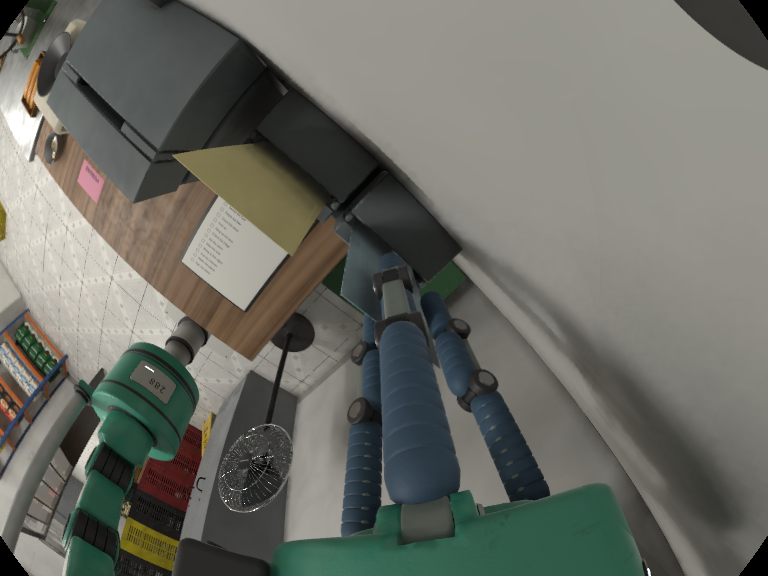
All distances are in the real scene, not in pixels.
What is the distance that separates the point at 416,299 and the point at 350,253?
0.073 metres

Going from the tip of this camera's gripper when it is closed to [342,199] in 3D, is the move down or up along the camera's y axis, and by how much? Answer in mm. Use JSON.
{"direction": "up", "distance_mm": 83}

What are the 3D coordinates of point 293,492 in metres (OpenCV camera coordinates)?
(-0.523, 1.181, 1.225)

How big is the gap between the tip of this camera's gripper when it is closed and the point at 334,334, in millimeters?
1660

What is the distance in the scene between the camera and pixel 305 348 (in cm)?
177.9

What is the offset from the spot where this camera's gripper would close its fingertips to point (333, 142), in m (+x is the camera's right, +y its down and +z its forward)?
(-0.051, -0.126, 0.020)

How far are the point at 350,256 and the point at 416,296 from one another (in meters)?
0.077

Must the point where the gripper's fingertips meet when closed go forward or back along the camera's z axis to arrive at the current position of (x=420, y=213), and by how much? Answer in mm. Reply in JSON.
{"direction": "forward", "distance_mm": 55}

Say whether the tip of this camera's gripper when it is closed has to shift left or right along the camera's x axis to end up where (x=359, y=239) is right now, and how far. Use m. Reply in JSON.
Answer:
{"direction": "left", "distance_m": 0.030}

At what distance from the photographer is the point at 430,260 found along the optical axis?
0.824ft

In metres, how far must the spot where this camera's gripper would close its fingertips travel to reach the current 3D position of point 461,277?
0.950

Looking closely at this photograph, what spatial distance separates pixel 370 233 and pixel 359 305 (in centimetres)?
12.9

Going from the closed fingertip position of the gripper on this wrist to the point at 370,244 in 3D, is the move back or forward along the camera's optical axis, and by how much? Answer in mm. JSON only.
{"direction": "forward", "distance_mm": 55}

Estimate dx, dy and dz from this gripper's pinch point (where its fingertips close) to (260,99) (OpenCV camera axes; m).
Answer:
(-0.123, -0.181, 0.015)

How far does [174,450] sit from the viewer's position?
56.4 cm

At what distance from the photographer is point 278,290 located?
2.065 feet

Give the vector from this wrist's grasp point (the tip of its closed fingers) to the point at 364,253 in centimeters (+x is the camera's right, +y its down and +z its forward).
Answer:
(-2.5, -3.6, 2.7)

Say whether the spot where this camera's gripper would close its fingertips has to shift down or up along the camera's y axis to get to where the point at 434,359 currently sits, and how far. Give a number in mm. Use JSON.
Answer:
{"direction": "down", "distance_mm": 35}

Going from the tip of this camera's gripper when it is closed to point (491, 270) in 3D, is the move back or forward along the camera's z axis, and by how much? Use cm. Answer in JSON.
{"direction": "forward", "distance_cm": 1.9}

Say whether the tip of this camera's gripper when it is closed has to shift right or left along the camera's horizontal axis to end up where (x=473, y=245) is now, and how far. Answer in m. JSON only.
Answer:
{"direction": "right", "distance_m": 0.047}
